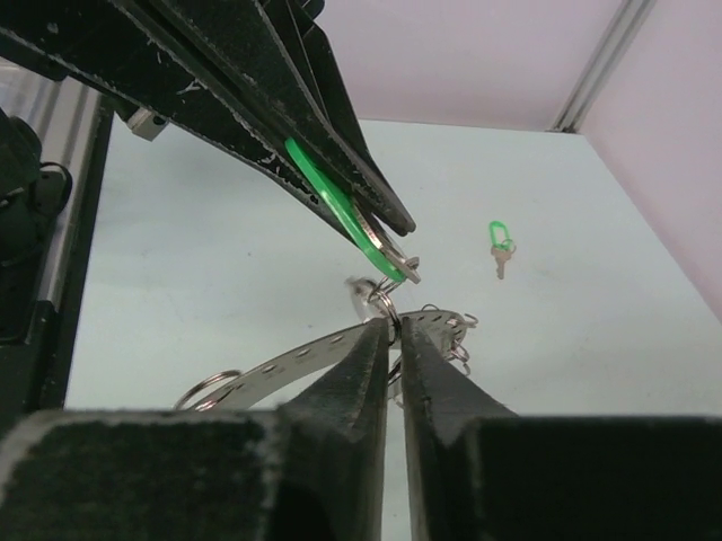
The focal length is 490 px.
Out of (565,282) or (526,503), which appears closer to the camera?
(526,503)

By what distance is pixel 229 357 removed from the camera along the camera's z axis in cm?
42.9

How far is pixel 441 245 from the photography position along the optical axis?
56.2 centimetres

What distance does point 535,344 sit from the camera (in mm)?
496

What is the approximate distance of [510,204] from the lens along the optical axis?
636 mm

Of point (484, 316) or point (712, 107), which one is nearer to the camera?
point (484, 316)

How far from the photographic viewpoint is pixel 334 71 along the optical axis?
0.167 metres

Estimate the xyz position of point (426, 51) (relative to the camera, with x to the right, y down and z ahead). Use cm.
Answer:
(9.7, -32.0, 70.2)

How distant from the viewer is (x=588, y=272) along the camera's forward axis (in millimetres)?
581

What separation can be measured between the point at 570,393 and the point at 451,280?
16.8cm

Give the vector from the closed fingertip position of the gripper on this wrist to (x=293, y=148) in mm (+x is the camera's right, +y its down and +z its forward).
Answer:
(-28, -50, -20)

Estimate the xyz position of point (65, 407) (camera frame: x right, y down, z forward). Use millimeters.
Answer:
(-223, 104, 383)

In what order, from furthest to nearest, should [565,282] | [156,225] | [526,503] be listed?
[565,282]
[156,225]
[526,503]

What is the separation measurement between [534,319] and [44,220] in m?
0.494

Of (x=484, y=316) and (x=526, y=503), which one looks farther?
(x=484, y=316)

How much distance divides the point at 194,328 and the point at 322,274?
0.133m

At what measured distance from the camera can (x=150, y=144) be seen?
1.915 ft

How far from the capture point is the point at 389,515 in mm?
90

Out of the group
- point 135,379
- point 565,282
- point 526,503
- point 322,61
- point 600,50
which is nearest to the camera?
point 526,503

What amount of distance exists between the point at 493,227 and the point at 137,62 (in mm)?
527

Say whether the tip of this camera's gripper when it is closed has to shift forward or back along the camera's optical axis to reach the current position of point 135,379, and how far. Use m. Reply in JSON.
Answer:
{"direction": "forward", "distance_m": 0.256}

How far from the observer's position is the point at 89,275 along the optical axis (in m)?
0.459

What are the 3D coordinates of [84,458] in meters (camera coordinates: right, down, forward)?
(-0.019, 0.013, 0.034)

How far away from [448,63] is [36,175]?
55.9 cm

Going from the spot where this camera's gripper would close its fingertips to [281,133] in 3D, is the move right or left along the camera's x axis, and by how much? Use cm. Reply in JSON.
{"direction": "left", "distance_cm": 3.1}

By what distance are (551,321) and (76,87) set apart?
0.633m

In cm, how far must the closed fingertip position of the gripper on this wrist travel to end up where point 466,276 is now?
40.5
